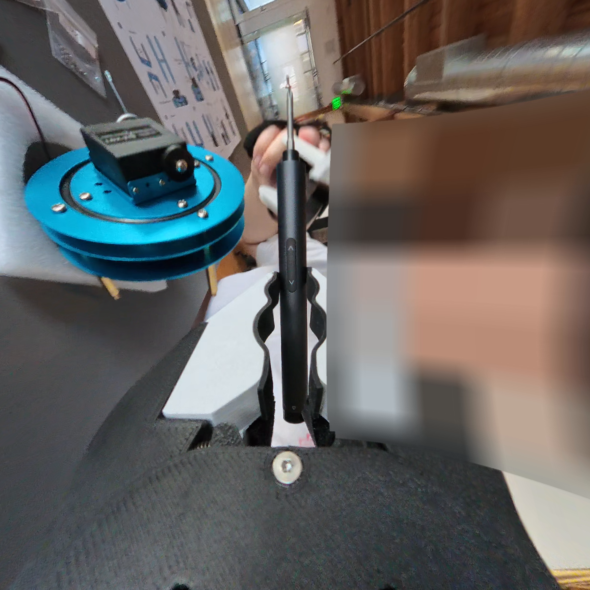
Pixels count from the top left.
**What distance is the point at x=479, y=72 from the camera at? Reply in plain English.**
The camera is 1924mm from the point at x=479, y=72.

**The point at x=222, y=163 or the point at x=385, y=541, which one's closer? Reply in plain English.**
The point at x=385, y=541, I think.

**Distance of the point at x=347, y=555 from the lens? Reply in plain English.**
40mm from the camera.

